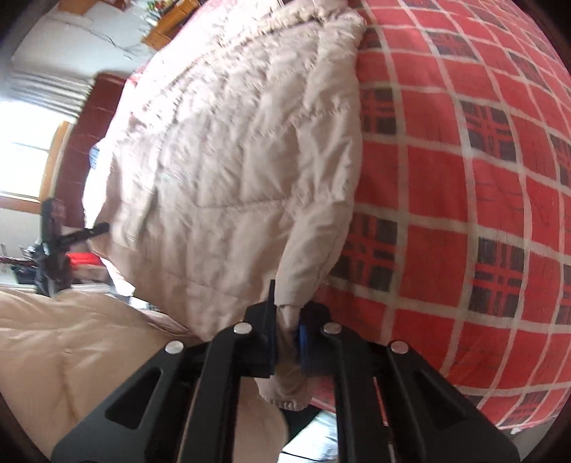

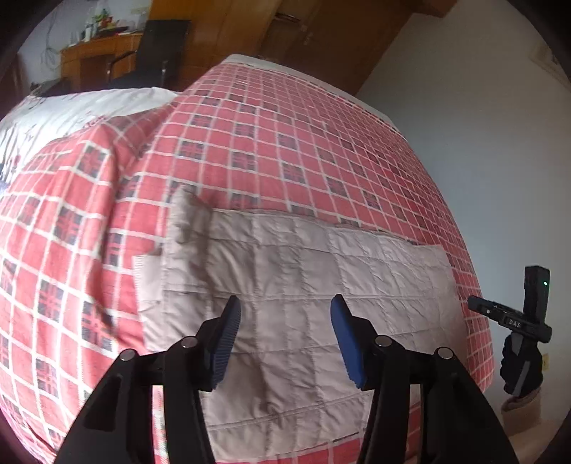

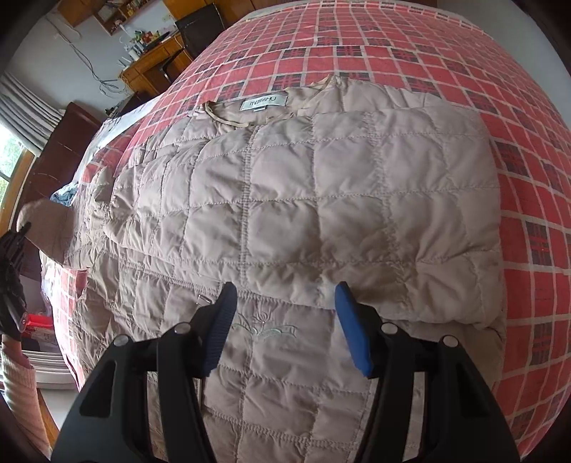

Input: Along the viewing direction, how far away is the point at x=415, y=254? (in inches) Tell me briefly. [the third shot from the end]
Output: 4.1 inches or so.
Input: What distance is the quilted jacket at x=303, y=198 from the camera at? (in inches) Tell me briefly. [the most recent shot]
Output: Around 6.1 inches.
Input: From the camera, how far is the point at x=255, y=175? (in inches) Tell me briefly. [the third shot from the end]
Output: Roughly 6.0 inches.
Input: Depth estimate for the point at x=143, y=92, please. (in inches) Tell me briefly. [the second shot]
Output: 32.2 inches from the camera.
